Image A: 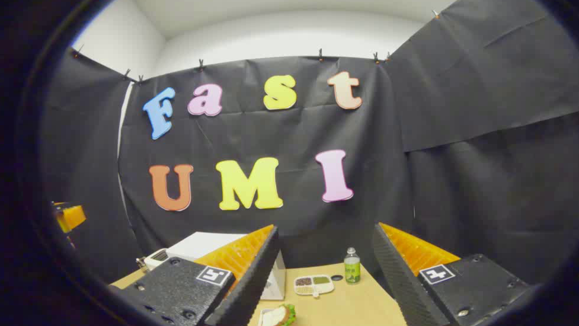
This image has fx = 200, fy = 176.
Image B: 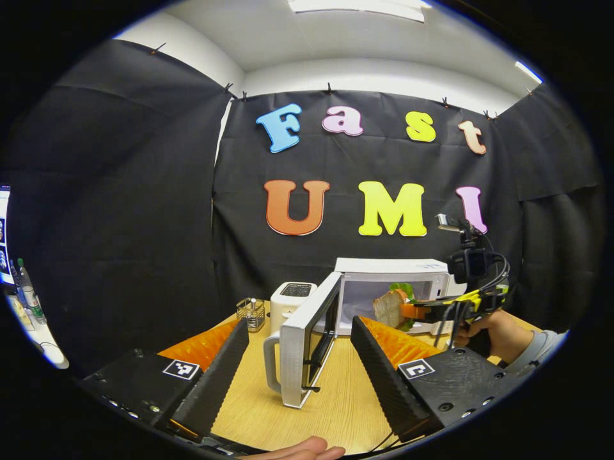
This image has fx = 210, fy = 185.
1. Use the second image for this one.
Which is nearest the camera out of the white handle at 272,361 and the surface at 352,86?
The white handle at 272,361, it seems.
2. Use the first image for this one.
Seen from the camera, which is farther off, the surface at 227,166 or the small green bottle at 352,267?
That's the surface at 227,166.
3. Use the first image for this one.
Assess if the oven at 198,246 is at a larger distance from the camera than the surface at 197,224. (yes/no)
No.
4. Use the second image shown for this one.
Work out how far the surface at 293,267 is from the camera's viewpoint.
Roughly 92.7 cm.
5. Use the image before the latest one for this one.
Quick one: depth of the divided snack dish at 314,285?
Looks like 63.6 cm.
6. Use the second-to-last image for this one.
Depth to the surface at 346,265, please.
59.6 cm, roughly.
